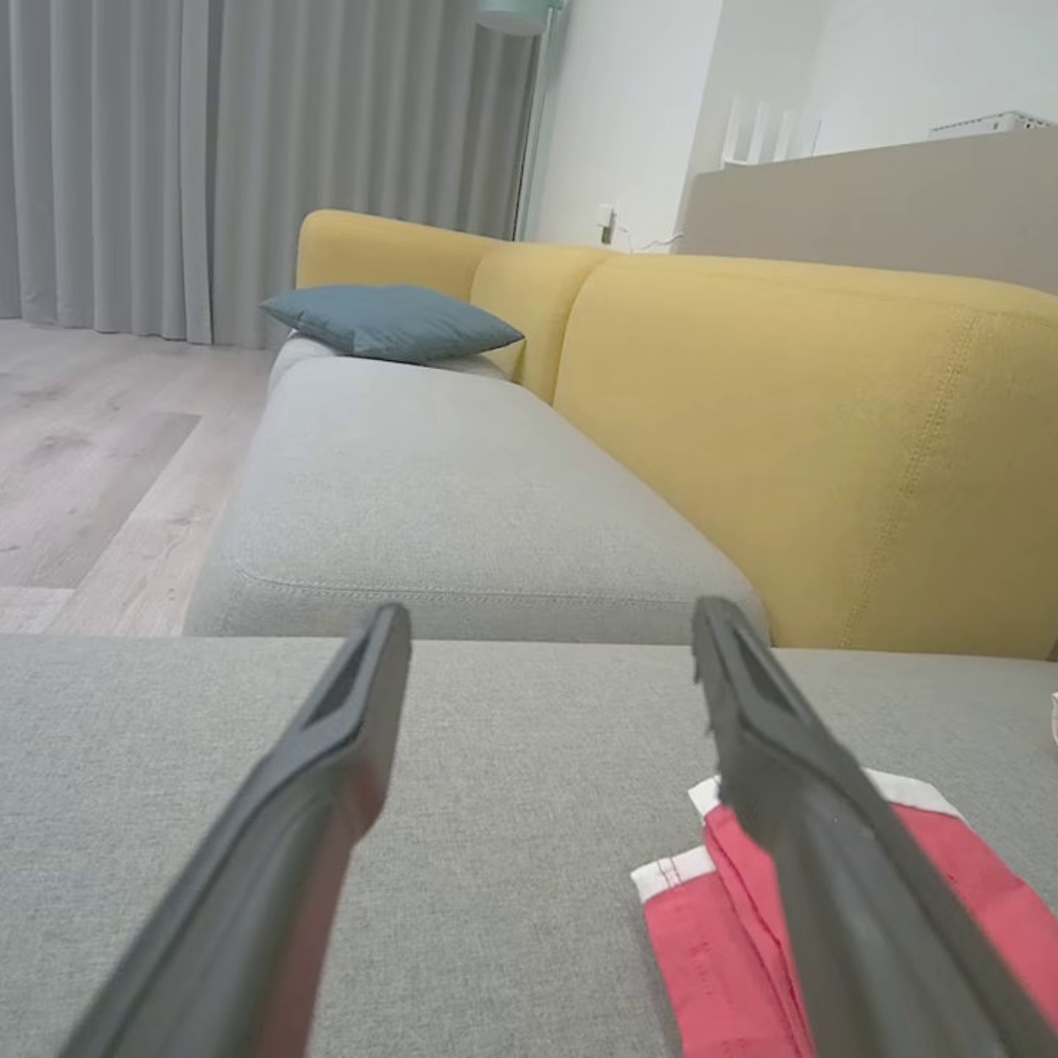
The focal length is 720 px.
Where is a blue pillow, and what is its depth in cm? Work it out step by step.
Location: (391, 321)
Endpoints: (262, 305), (523, 339)
Size in the image = √((523 - 262)² + (339 - 305)²) = 263 px
True size ≈ 65.3 cm
Distance = focal length · true size / size in the image = 720 · 65.3 / 263 = 178.8 cm
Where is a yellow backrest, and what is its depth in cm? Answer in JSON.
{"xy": [855, 428], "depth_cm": 70.4}
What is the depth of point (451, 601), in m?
0.631
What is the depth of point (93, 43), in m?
2.860
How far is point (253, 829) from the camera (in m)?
0.069
